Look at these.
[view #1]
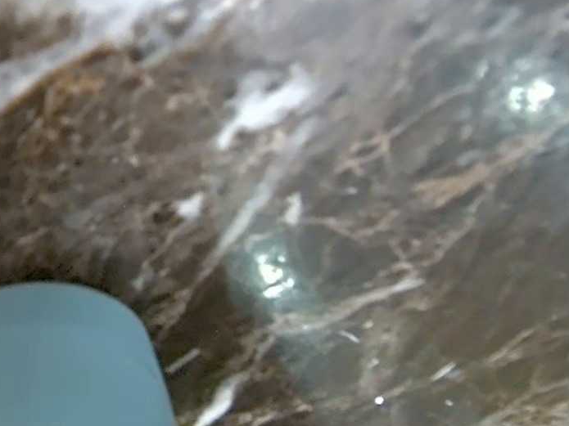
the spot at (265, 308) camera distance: 98 mm
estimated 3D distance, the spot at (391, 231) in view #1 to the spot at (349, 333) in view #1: 23 mm
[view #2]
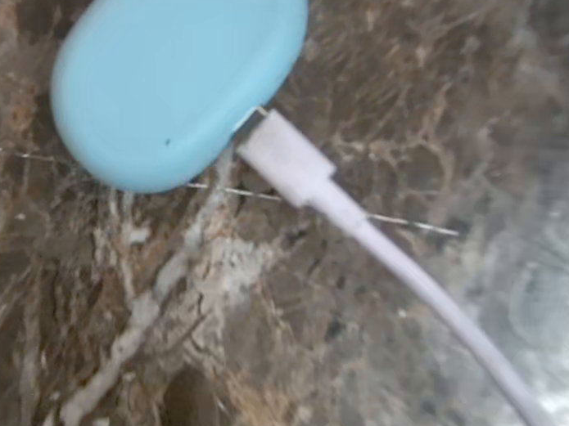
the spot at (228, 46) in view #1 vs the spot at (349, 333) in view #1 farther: the spot at (349, 333) in view #1
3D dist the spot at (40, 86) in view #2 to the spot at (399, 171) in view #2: 86 mm
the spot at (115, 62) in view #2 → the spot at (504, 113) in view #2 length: 86 mm
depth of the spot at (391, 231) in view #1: 96 mm
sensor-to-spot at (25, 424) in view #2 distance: 127 mm
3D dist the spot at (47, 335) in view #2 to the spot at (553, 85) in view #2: 125 mm
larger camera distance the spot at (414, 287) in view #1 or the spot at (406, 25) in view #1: the spot at (414, 287) in view #1
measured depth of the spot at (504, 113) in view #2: 143 mm
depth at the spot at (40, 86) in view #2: 126 mm
